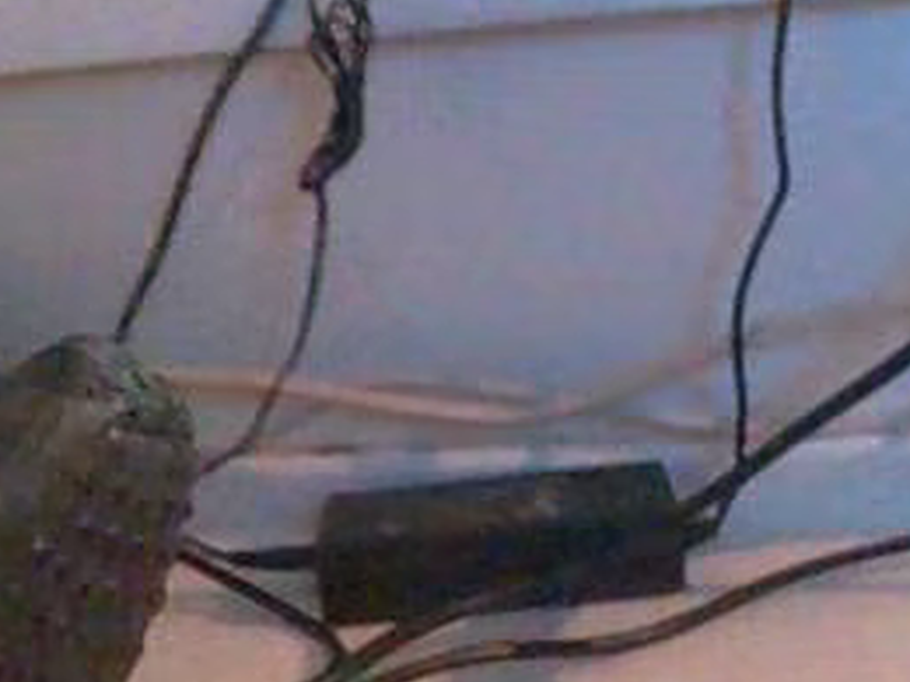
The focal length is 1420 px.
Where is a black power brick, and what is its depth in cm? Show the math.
Position in the image: (593, 533)
Edge pixels: (318, 560), (681, 526)
Span in pixels = √((681 - 318)² + (560 - 526)²) = 365 px
Actual span ≈ 13.1 cm
Depth = focal length × actual span / span in pixels = 1420 × 13.1 / 365 = 51.0 cm
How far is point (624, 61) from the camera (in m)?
0.51
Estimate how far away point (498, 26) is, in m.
0.51
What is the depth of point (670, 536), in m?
0.51
